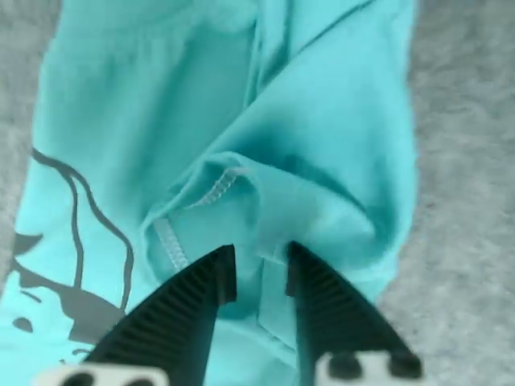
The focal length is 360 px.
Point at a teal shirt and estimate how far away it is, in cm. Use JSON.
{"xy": [322, 121], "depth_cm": 10.6}
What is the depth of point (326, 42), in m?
0.097
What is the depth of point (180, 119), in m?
0.123
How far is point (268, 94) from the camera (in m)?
0.104
